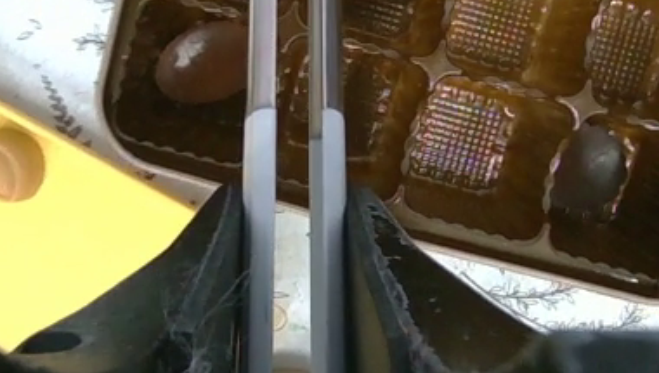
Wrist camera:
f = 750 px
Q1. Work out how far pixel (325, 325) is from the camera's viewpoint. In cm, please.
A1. Looks like 11.8 cm.

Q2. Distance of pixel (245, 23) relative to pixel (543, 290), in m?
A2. Just about 0.142 m.

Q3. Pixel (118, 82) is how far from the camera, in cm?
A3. Roughly 20.7 cm.

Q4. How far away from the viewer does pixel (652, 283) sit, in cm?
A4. 21.9 cm from the camera.

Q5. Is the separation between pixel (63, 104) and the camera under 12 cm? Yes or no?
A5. No.

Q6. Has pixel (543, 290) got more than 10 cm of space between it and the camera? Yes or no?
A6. Yes.

